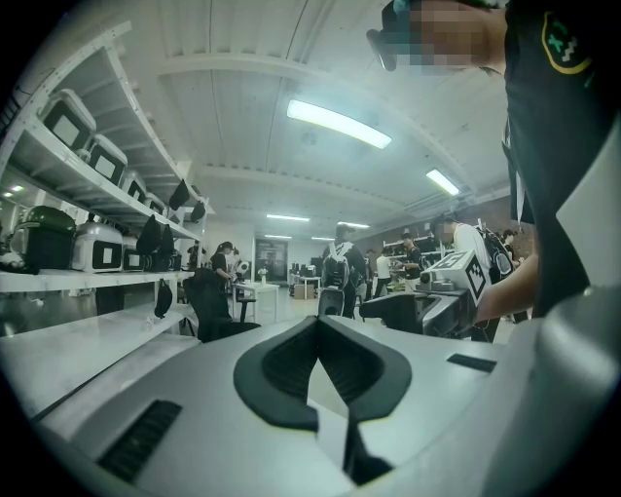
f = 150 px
Depth check: is pixel (425,278) in front of pixel (197,144) from the camera's point of view?
[a] No
[b] Yes
[b] Yes
Does the gap between the lens and pixel (400,198) exceed 7 m?
[a] Yes
[b] No
[b] No
What's the distance from my viewpoint to pixel (226,202)?
[a] 1.87 m
[b] 3.46 m
[c] 1.01 m
[b] 3.46 m
Pixel (382,210) — depth?
[a] 5.89 m
[b] 8.87 m
[c] 3.91 m
[c] 3.91 m
If you measured straight from pixel (392,253) to pixel (400,198) with a ruler, what would you get?
[a] 2.97 m
[b] 1.81 m
[b] 1.81 m
Which would the camera see as farther away: pixel (392,253) or pixel (251,173)?
[a] pixel (251,173)
[b] pixel (392,253)
[b] pixel (392,253)
